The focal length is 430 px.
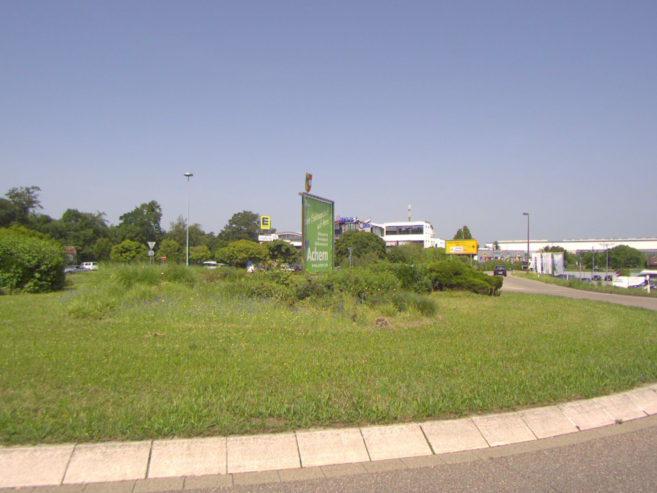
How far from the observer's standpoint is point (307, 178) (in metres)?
14.7

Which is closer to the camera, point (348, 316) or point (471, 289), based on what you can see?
point (348, 316)

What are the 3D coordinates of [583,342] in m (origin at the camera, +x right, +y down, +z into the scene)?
(3.77, 1.36, 6.71)

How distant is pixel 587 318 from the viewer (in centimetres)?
964

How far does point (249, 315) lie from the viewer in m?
7.46

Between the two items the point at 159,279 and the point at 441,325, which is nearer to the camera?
the point at 441,325

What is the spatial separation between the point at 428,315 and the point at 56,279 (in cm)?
1124

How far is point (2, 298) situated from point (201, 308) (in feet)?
15.8

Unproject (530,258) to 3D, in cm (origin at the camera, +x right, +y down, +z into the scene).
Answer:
(3636, 211, 8088)

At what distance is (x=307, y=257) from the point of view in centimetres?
1495

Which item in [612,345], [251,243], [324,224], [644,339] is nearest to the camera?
[612,345]

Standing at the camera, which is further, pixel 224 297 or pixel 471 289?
pixel 471 289

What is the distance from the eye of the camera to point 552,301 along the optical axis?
43.0 feet

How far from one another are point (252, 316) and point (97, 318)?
249cm

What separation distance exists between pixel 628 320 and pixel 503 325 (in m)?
3.34

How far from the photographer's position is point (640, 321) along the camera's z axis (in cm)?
918

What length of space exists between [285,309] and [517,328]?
13.4ft

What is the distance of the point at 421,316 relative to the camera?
330 inches

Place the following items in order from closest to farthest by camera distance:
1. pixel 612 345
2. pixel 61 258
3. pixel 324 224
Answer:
pixel 612 345 → pixel 61 258 → pixel 324 224

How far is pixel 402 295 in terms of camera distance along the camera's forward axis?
9362 millimetres

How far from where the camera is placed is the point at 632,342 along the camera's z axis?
6.61 metres

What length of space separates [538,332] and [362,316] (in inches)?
112

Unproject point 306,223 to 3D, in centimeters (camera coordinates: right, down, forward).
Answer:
(-79, -78, 1482)
